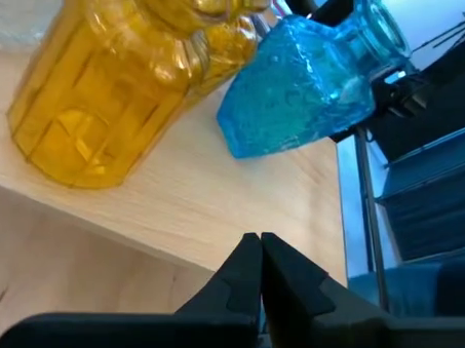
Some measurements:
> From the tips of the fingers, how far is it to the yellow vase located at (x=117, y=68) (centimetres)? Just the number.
8.2
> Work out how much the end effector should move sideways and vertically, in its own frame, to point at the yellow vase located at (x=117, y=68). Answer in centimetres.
5.1 left, then 5.5 up
